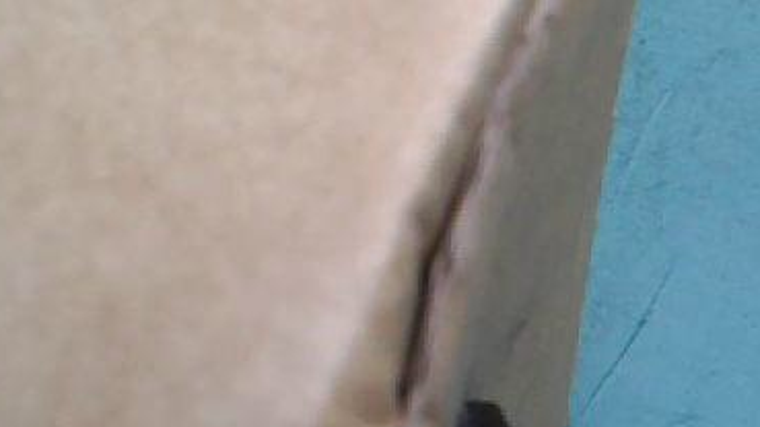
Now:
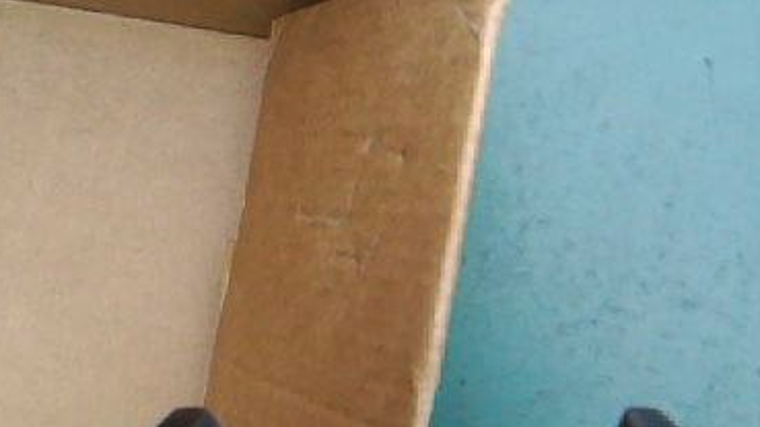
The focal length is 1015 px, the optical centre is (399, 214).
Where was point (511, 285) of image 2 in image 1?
out of view
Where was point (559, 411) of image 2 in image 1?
[741, 68]
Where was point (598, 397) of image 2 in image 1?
out of view
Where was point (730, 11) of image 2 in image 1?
out of view
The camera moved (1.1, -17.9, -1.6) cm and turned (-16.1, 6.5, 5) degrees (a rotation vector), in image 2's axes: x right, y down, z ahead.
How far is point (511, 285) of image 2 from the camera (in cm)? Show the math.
Match in image 1: out of view, so can't triangulate
Depth by eye ≈ 28.8 cm
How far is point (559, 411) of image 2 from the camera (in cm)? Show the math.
Match in image 1: (741, 68)
Lens distortion: small
With the camera's turn undone = (741, 68) rotated by (16.1, -6.5, -5) degrees = (613, -261)
Parallax in y = -261 - 411 = -672 px
Pixels from centre = -261 - 214 = -475 px
Depth = (focal length · move down - pixels from centre · move ahead) / parallax = (1015 · (-17.9) - (-475) · (-1.6)) / (-672) = (-18168.5 - 760) / (-672) = -18928.5 / (-672) = 28.2 cm
